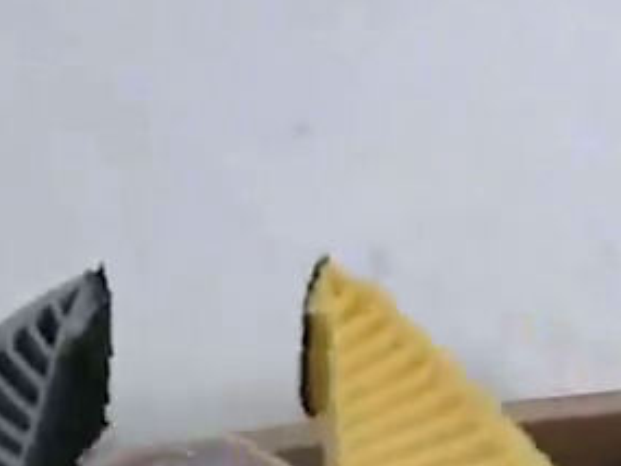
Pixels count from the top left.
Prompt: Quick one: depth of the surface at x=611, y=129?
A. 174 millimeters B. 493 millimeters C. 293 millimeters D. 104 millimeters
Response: C

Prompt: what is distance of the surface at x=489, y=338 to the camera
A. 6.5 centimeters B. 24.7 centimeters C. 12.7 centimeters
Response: B

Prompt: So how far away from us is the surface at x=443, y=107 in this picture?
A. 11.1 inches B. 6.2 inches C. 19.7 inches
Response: A

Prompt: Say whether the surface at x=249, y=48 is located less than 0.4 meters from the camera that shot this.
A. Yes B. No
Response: A

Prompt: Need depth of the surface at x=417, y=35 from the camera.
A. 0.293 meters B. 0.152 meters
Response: A

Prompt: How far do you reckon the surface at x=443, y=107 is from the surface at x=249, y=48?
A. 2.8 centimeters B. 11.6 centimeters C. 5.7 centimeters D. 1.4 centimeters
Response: C

